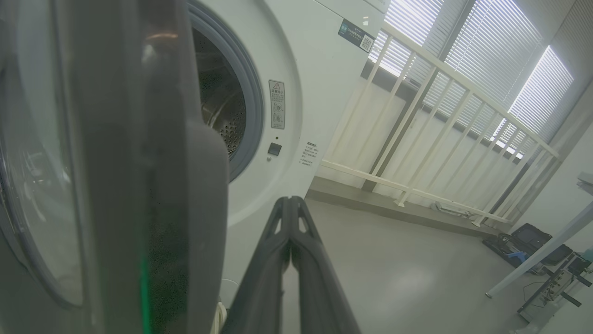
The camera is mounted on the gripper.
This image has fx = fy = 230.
Find out if the spot at pixel <418, 138> is farther than 3.3 meters from the camera
Answer yes or no. Answer: No.
The spot at pixel <398, 104> and the spot at pixel <527, 189>: how much farther off is the second one in m? Answer: 0.90 meters.
What depth does the camera see the spot at pixel <439, 216> at in m? Answer: 2.06 meters.
Let me know whether the spot at pixel <497, 177> is farther from the camera than 1 meter. Answer yes or no. Answer: Yes.
how much behind the spot at pixel <211, 94> is the spot at pixel <453, 223>
(in m) Answer: 1.67 meters.
